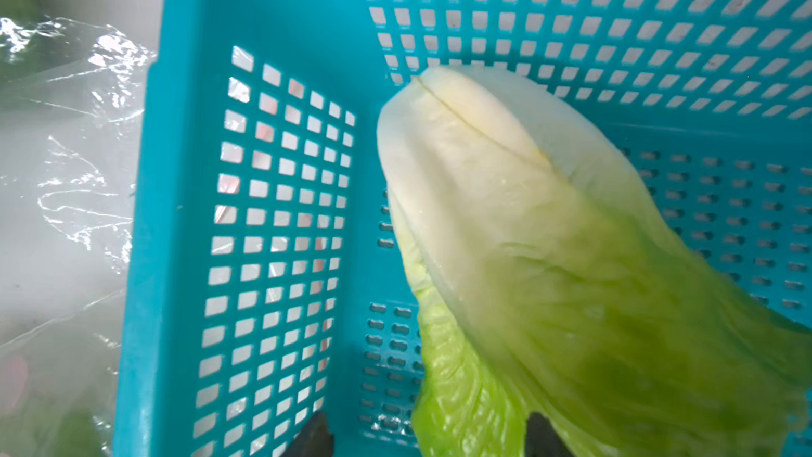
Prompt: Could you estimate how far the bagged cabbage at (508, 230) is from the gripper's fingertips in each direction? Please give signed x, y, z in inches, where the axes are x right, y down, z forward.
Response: (1.1, -2.0, 0.9)

